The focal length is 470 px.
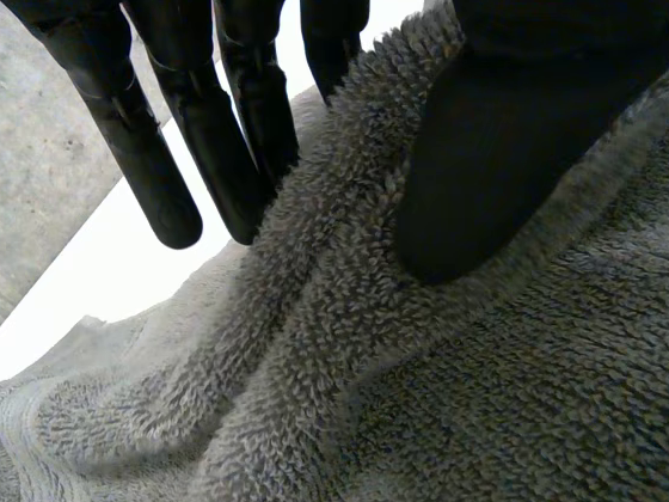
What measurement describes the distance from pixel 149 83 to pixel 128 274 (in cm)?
38.0

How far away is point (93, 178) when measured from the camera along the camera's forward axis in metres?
0.626

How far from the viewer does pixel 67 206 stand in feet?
1.964

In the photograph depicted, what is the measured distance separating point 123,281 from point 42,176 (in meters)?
0.252

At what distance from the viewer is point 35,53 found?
1.922 feet

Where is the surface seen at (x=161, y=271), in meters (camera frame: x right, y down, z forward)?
(-0.154, 0.019, 0.413)

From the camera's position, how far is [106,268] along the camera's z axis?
0.478 m

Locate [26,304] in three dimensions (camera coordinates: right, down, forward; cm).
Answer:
(-35.9, 6.2, 53.3)

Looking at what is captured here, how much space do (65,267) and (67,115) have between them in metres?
0.211

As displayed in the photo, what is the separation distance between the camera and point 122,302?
414mm

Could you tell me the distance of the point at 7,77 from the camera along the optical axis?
0.561 metres

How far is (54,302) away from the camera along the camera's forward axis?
492 millimetres

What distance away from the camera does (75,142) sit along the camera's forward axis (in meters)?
0.613

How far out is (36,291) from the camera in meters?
0.543

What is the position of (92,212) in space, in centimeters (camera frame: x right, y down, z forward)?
(-32.5, -5.2, 61.9)
